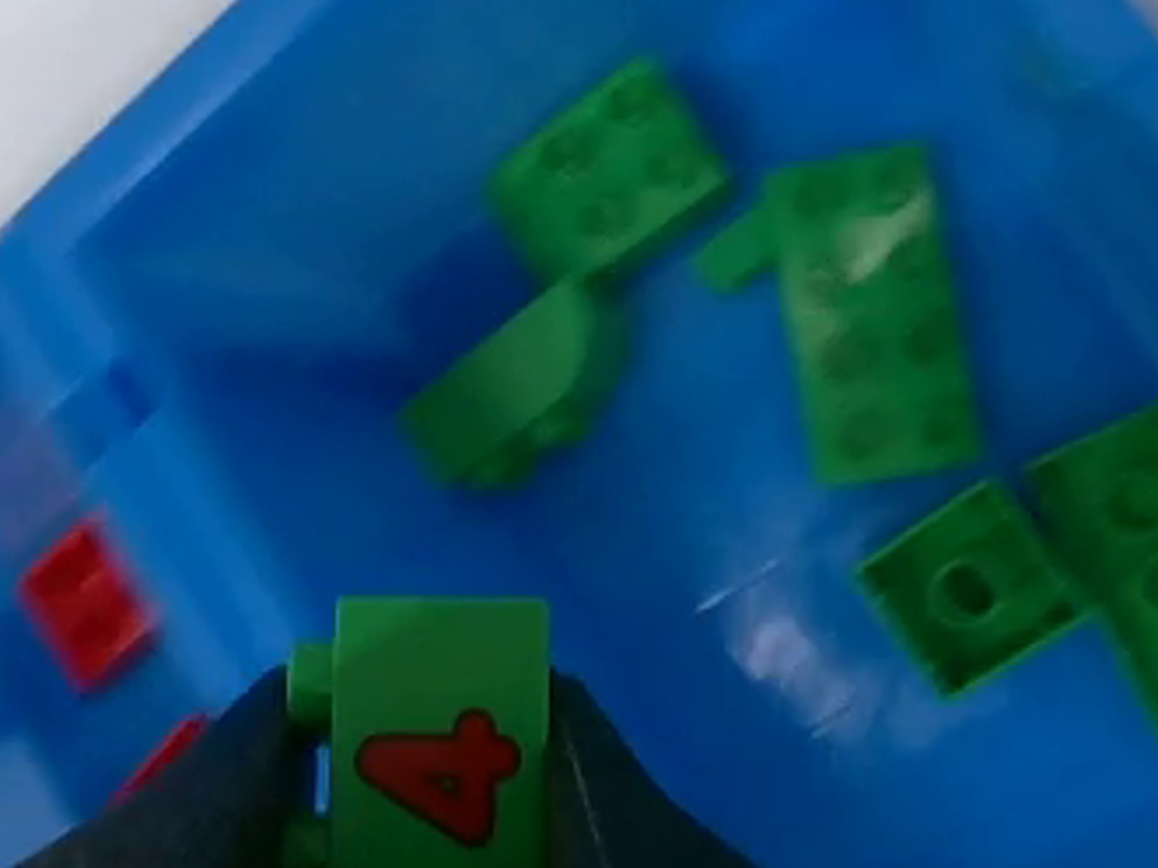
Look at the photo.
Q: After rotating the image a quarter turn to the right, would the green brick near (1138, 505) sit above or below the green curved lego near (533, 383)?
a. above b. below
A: b. below
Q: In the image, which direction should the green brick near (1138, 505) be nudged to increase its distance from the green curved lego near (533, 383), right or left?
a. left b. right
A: b. right
